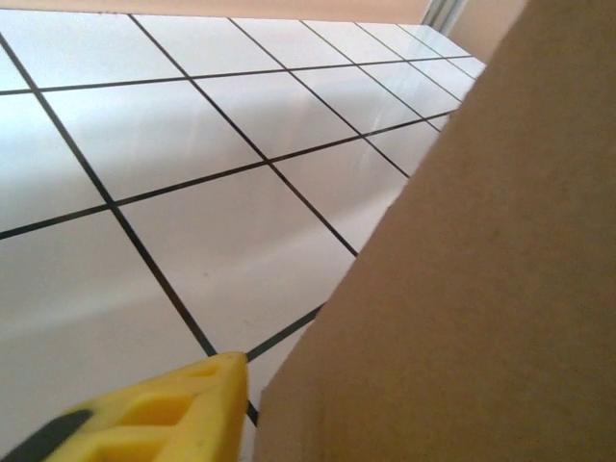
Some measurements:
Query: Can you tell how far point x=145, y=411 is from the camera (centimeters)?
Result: 7.1 centimeters
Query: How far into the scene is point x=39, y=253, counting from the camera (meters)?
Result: 0.158 meters
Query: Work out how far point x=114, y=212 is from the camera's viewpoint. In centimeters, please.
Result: 18.4 centimeters
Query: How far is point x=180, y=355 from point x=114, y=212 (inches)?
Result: 3.2 inches
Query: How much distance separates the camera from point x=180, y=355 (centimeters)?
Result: 15.0 centimeters
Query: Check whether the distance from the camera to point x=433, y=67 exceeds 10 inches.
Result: yes
